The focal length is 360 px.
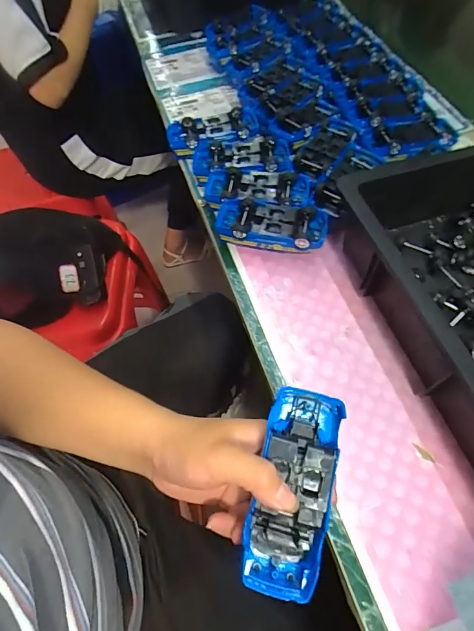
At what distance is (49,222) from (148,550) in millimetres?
591

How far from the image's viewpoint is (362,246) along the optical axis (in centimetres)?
46.1

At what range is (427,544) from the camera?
0.989 feet

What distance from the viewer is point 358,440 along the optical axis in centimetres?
34.6

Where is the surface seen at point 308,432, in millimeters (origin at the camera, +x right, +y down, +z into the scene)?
(53, 87, 270)

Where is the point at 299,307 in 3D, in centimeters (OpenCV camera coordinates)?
(7.2, -0.9, 42.1)

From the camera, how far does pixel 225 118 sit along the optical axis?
0.559m

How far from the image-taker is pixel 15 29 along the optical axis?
2.274ft

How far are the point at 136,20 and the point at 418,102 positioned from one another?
2.439ft

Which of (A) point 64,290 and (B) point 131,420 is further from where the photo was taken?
(A) point 64,290

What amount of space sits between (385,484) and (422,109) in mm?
571

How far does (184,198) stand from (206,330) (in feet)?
3.566

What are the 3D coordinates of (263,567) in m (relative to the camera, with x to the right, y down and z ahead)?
(0.018, 0.172, 0.249)

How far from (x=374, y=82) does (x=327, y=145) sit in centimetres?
22.8

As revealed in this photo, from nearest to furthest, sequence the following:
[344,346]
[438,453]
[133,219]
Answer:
1. [438,453]
2. [344,346]
3. [133,219]

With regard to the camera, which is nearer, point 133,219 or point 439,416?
point 439,416

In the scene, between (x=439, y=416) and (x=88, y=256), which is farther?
(x=88, y=256)

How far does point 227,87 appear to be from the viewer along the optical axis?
2.162 feet

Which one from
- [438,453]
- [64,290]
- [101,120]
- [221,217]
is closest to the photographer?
[438,453]

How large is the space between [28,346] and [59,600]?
0.201m

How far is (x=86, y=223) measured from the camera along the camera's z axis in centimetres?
69.8

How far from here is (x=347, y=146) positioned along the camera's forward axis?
0.527 meters

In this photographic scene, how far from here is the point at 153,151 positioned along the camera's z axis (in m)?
0.978
